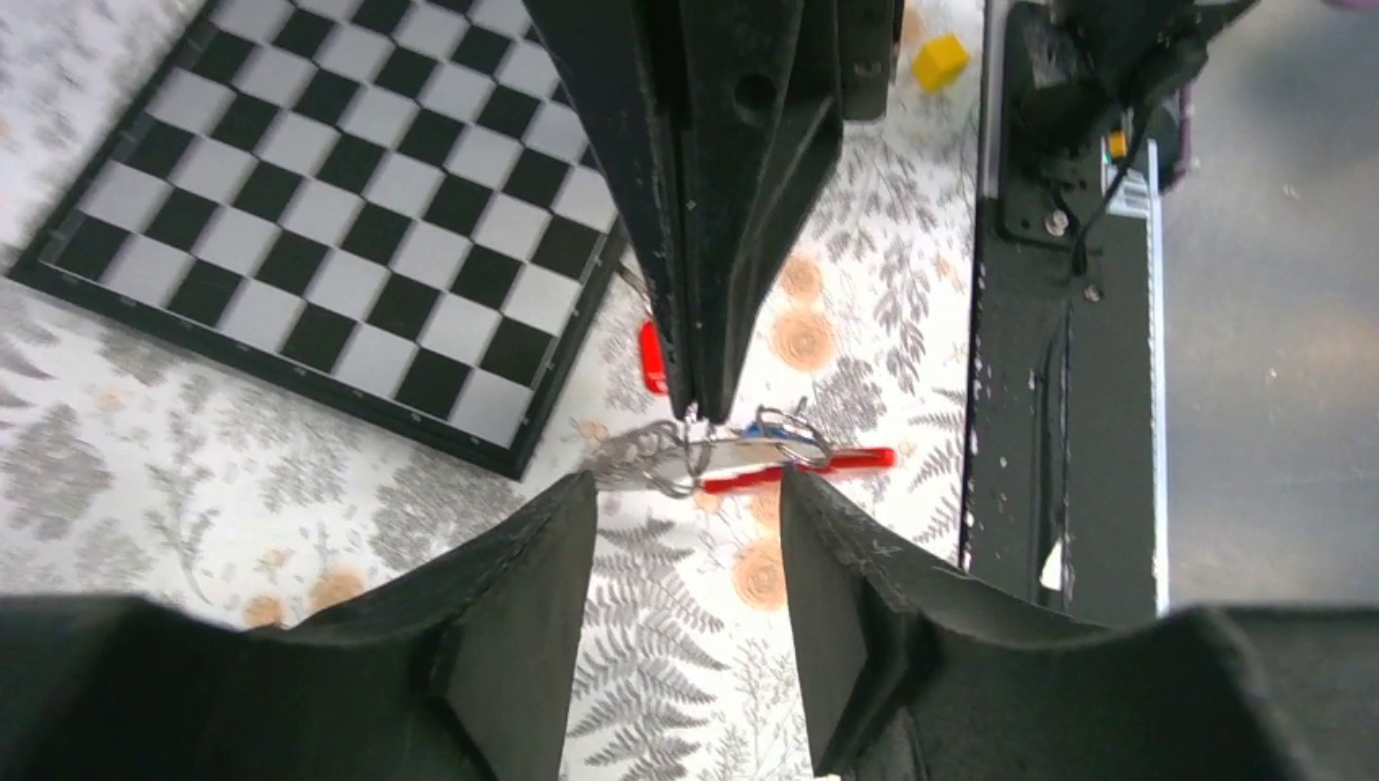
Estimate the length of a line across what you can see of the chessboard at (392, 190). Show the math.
Real size ≈ 30.9 cm
Opposite edges: (141, 90), (609, 277)
Apparent size = √((609 − 141)² + (277 − 90)²) = 504 px
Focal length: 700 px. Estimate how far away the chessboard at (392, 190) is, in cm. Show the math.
Depth = focal length × real size ÷ apparent size = 700 × 30.9 ÷ 504 = 42.9 cm
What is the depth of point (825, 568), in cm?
9.7
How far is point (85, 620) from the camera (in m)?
0.033
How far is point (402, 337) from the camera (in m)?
0.399
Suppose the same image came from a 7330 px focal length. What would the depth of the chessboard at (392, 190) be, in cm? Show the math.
Depth = focal length × real size ÷ apparent size = 7330 × 30.9 ÷ 504 = 449.4 cm
